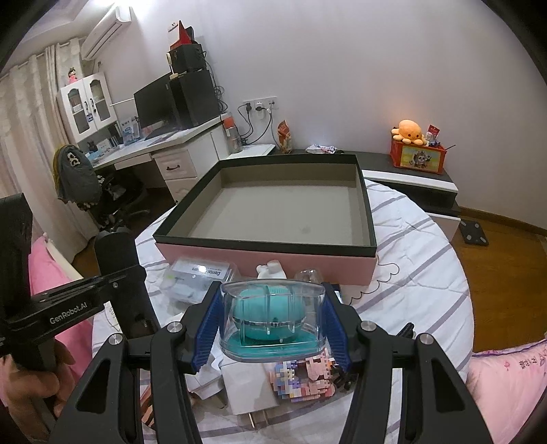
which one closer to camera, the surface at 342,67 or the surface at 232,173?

surface at 232,173

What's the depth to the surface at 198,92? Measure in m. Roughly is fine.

1.06

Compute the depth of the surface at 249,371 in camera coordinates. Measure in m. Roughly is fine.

0.16

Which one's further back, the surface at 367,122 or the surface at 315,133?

surface at 315,133

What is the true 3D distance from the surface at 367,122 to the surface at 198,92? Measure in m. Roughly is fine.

1.09

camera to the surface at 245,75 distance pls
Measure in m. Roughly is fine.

1.11

